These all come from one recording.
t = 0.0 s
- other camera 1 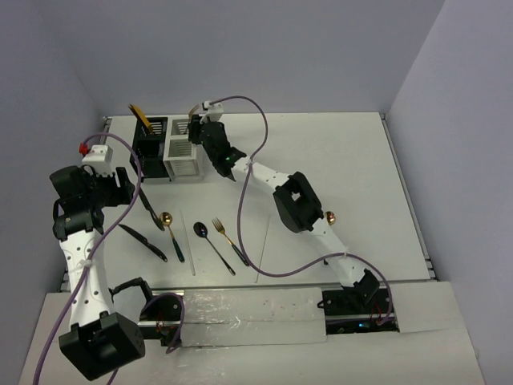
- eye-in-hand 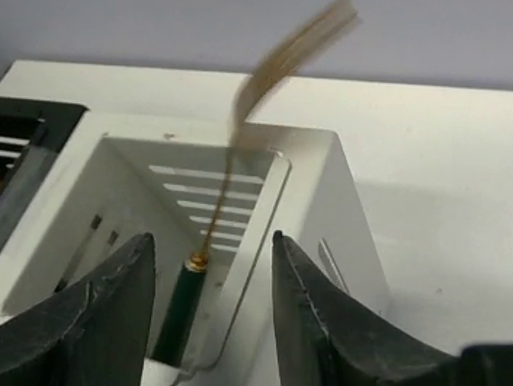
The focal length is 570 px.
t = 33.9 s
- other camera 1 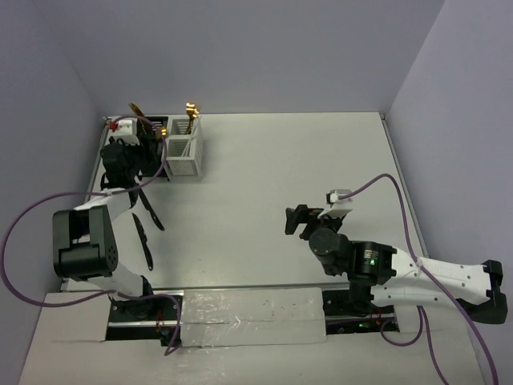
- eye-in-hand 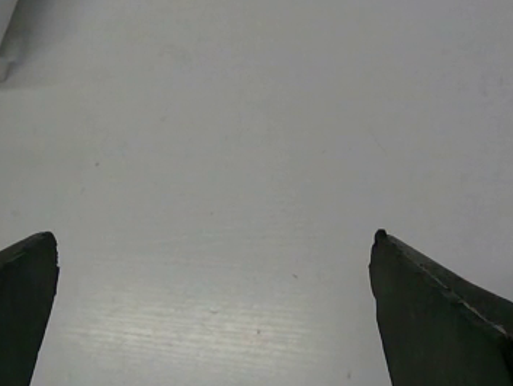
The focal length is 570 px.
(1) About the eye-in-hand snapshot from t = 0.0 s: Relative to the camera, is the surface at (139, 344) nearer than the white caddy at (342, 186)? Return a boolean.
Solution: true
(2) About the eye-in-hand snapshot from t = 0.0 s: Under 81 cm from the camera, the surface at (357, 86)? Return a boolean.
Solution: true
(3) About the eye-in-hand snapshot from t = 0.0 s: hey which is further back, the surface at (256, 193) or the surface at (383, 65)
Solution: surface at (383, 65)
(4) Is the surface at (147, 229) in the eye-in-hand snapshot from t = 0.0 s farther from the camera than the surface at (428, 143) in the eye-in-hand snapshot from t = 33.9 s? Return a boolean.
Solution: false
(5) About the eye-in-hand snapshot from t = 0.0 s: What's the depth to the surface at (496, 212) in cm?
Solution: 28.6
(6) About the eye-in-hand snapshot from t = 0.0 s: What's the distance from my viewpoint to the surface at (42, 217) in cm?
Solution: 19.7
